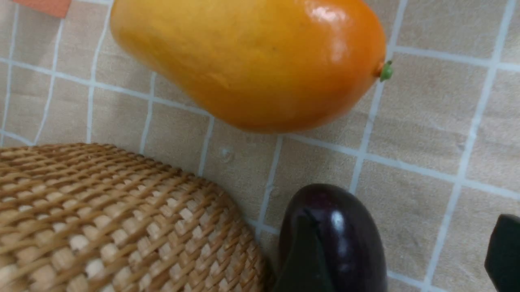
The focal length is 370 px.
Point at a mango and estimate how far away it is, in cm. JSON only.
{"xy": [252, 61], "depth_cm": 12.4}
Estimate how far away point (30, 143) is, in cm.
24.6
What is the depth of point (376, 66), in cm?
12.7
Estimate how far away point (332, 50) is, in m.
0.119
